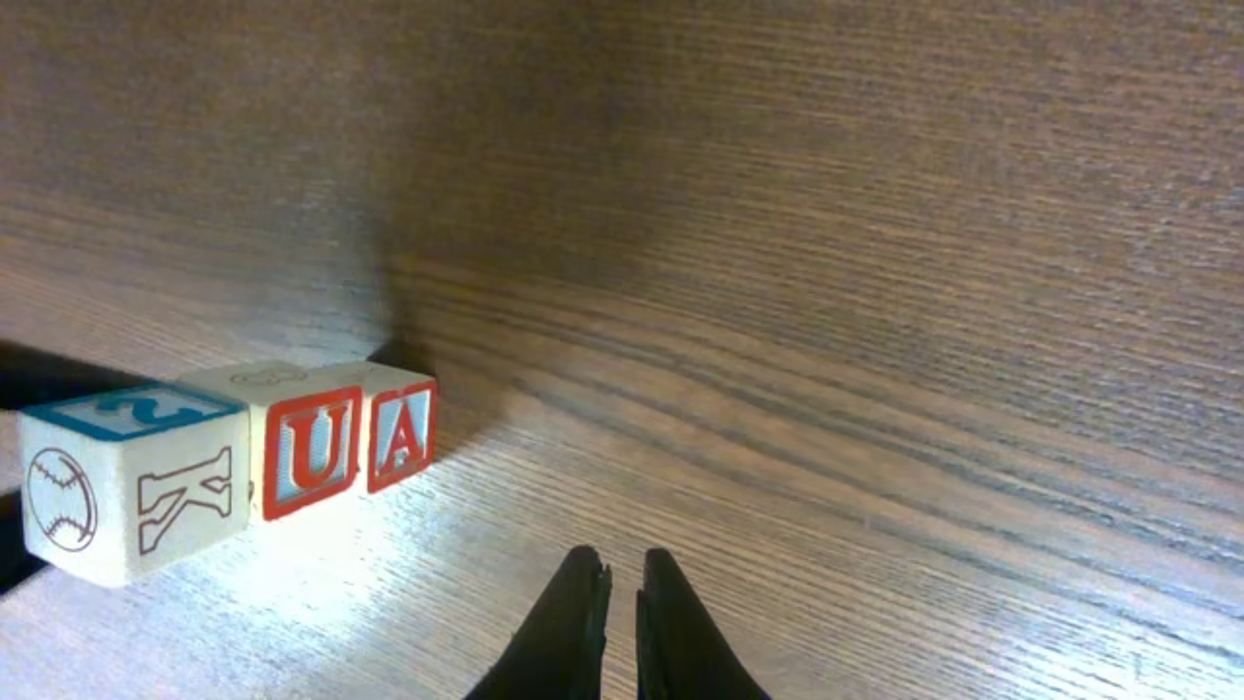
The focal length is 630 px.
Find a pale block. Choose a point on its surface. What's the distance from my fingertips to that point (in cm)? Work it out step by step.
Where the fingertips would meet: pixel (615, 579), depth ≈ 9.5 cm
Pale block: pixel (137, 454), depth ≈ 11.9 cm
Forward = object depth - fingertip depth = 11.9 - 9.5 = 2.4 cm
Right of the fingertips ≈ -9.1 cm
Down from the fingertips ≈ -1.5 cm
Total distance = √(forward² + right² + down²) = √(2.4² + (-9.1)² + (-1.5)²) = 9.5 cm
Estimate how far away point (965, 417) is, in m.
0.147
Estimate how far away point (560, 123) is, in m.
0.174
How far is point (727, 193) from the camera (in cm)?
16.0
